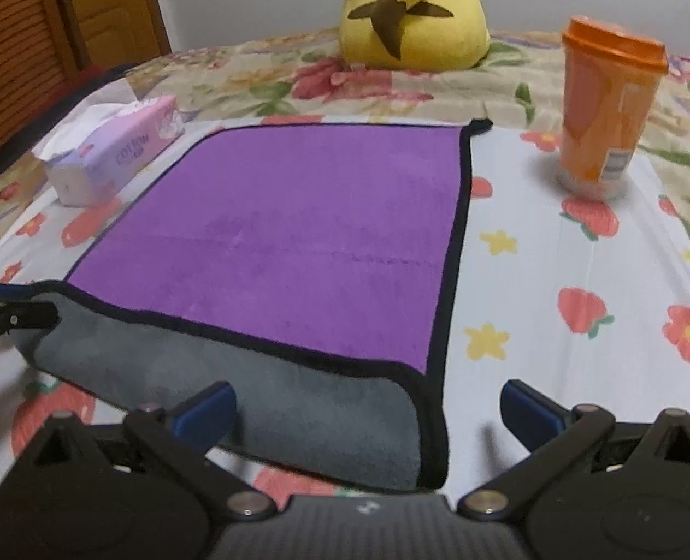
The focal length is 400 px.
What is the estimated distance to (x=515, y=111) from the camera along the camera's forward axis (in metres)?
0.422

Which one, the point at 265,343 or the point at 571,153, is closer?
the point at 265,343

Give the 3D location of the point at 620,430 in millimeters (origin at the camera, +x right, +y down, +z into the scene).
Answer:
(67, 37, 77)

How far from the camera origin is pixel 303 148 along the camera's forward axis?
362 mm

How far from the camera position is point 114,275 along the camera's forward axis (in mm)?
271

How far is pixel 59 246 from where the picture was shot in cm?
32.5

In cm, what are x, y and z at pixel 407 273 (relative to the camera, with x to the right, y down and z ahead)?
(3.7, -0.4, 23.5)

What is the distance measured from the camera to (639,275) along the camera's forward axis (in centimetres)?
21.2

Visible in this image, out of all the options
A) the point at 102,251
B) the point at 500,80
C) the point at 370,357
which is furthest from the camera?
the point at 500,80

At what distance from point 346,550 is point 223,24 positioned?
1990 millimetres

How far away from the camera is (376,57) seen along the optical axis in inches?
21.07

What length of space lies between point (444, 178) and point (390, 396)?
198 millimetres

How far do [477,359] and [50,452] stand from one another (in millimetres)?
182

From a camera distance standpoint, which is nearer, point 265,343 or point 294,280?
point 265,343

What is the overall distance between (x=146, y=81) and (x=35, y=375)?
736mm

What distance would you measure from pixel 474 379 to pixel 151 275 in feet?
0.726

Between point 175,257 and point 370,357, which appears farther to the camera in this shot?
point 175,257

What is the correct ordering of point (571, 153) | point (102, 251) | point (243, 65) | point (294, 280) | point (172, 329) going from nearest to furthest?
point (172, 329)
point (294, 280)
point (571, 153)
point (102, 251)
point (243, 65)

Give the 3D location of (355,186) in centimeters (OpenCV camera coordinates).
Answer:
(0.8, -7.1, 30.5)

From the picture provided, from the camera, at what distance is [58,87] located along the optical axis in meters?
0.700

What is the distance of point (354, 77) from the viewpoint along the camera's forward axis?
0.543 meters

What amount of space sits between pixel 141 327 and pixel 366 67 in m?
0.516

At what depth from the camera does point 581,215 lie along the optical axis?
0.259 metres
